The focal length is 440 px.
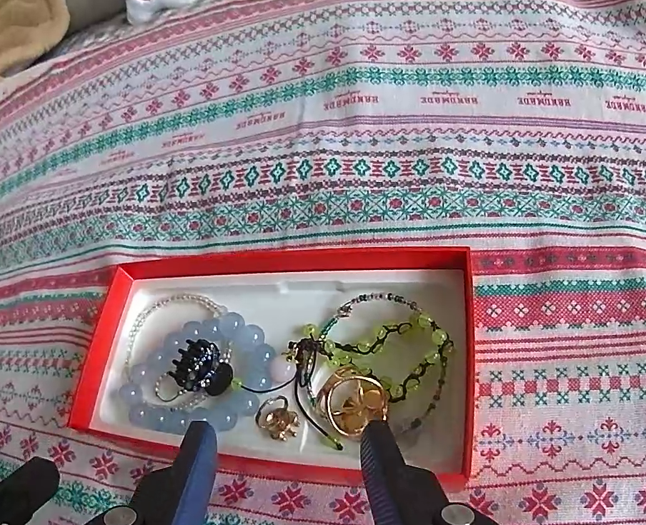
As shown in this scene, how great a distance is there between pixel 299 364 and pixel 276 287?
0.041 metres

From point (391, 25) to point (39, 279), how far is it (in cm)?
35.9

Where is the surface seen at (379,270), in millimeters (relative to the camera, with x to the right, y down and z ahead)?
(25, 3, 196)

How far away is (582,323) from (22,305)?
385 mm

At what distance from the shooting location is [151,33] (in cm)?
41.2

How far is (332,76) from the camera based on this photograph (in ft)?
1.068

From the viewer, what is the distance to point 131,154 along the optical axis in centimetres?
36.8

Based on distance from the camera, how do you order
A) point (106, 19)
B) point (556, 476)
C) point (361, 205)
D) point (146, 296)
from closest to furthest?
point (556, 476) < point (146, 296) < point (361, 205) < point (106, 19)

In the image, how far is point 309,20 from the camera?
0.352 metres

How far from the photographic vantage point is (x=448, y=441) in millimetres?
151

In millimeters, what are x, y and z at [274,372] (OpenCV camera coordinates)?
(-21, 47, 184)

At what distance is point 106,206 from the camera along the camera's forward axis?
308 mm

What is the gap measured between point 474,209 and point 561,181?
0.070m

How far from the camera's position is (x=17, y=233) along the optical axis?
340 millimetres

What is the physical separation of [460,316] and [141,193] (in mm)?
249

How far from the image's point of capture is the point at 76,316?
0.265 m

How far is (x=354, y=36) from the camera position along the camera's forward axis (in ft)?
1.082

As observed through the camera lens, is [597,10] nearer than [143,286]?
No

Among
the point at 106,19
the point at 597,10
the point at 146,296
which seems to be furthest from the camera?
the point at 106,19

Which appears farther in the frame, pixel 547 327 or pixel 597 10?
pixel 597 10

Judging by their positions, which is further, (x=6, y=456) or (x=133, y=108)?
(x=133, y=108)

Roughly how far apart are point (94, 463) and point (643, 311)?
31.9 centimetres

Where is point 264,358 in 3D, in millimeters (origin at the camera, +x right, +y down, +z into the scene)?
(-26, 42, 189)
